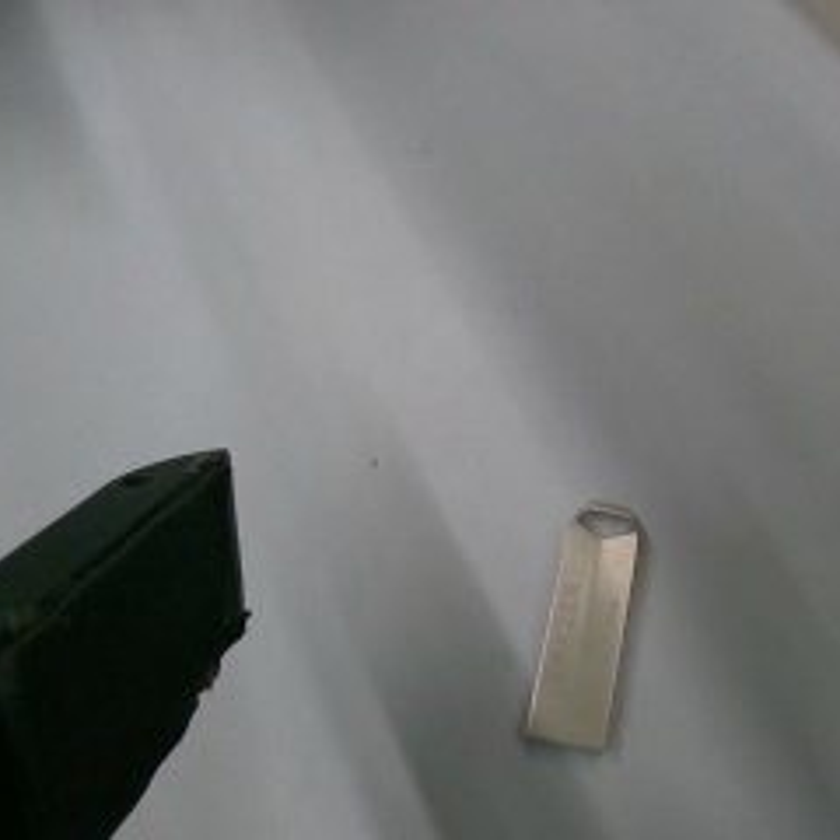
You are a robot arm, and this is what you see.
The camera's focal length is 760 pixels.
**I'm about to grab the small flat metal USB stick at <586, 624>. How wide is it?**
1.3 centimeters

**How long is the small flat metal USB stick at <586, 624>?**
3.9 centimeters

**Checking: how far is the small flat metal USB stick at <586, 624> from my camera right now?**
12.3 centimeters

